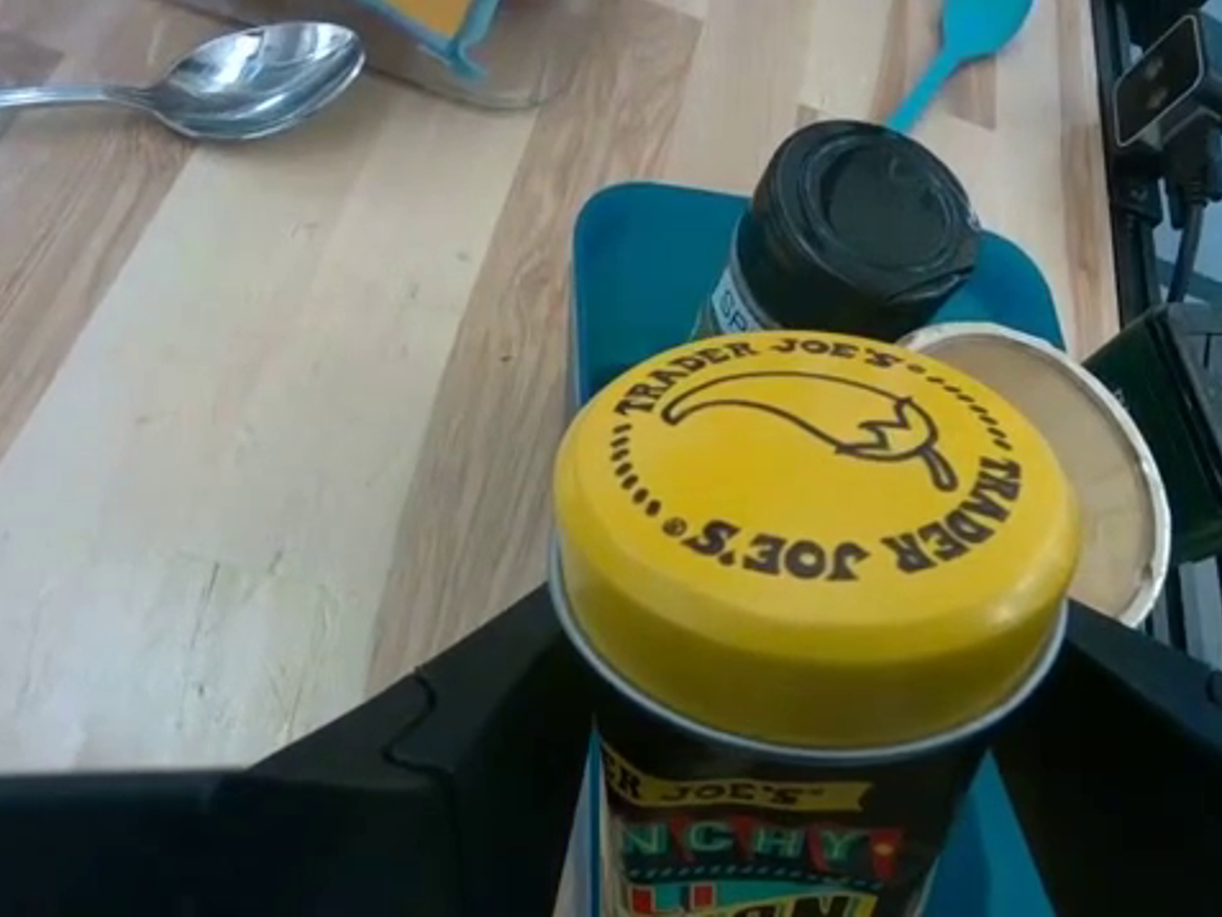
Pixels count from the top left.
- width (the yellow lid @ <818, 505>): 4 cm.
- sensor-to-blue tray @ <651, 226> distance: 21 cm.
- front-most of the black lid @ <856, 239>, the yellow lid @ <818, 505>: The yellow lid.
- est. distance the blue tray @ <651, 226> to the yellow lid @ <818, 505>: 16 cm.
